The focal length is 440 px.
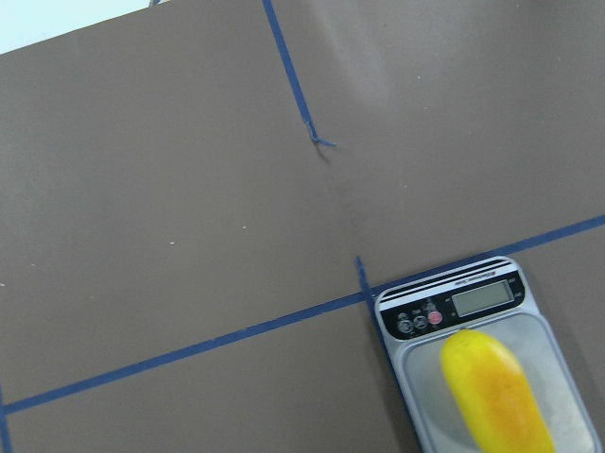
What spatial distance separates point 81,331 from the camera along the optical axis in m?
0.461

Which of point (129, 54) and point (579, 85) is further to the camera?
point (129, 54)

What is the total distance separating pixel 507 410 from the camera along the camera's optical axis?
1.134ft

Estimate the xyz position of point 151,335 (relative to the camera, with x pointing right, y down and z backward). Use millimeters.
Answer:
(-157, 111, -456)

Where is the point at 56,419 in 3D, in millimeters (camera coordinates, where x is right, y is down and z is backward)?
(-252, 196, -446)

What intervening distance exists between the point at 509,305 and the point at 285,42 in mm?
371

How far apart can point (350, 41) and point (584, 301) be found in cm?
37.1

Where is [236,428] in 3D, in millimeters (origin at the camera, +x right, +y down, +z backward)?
(-65, 199, -434)

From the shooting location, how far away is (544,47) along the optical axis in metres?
0.486

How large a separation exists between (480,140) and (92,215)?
430 mm

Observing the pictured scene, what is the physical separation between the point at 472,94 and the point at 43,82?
493mm

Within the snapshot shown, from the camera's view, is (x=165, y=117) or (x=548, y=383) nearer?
(x=548, y=383)

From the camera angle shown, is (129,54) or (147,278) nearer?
(147,278)

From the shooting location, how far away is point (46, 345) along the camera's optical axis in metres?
0.460

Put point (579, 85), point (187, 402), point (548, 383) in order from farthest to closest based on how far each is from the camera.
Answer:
point (579, 85)
point (187, 402)
point (548, 383)

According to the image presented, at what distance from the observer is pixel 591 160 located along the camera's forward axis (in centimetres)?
45.9

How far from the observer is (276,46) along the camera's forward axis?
19.90 inches

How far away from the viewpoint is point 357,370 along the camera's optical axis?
1.428 feet

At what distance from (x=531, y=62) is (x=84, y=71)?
0.510 meters

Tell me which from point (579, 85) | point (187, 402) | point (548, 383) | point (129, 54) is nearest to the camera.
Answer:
point (548, 383)

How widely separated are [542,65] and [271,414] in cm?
47.1

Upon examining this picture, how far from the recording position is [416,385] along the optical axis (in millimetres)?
395

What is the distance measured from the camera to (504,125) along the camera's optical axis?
47.2 cm
